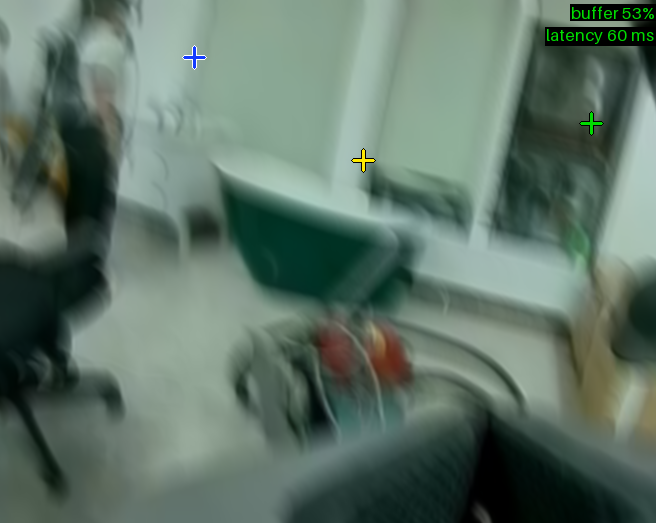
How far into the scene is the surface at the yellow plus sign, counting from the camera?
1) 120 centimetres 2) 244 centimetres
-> 2
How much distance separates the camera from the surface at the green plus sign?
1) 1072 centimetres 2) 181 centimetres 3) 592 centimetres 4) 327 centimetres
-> 2
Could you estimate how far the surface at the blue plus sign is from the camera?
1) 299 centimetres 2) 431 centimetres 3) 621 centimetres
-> 1
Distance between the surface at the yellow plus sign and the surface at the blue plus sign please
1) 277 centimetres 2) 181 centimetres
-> 2
